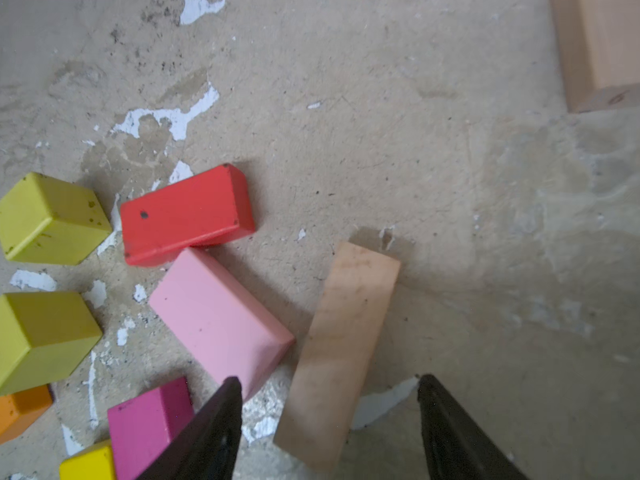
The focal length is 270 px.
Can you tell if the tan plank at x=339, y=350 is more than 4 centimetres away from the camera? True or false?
true
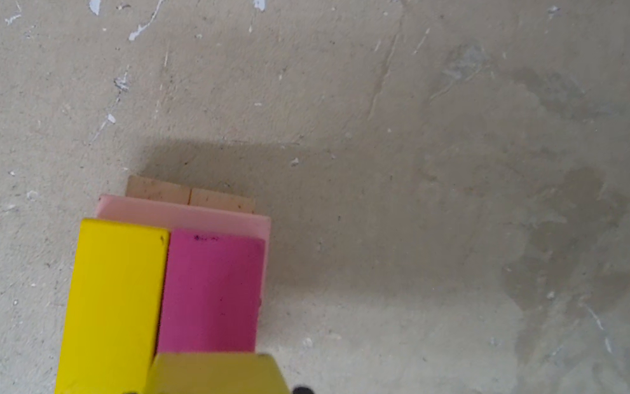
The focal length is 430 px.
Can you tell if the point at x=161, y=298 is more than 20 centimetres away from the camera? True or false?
false
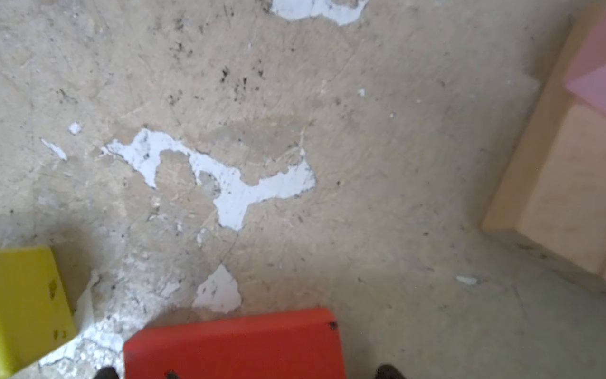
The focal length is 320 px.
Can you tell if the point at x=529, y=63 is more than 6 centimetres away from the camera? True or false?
true
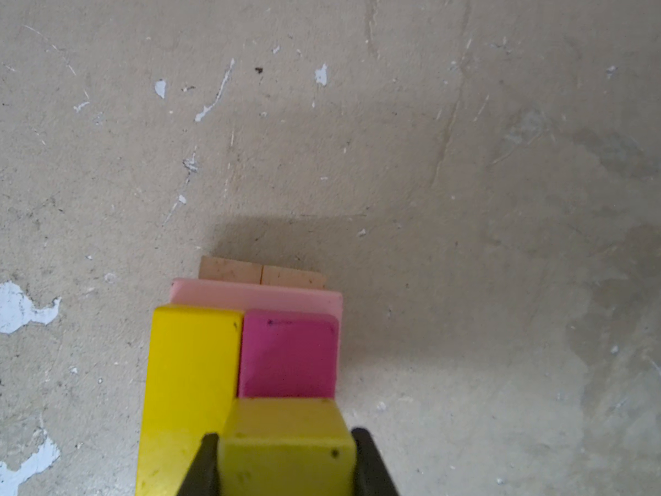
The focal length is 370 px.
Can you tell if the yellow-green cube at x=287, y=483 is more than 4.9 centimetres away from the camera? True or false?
true
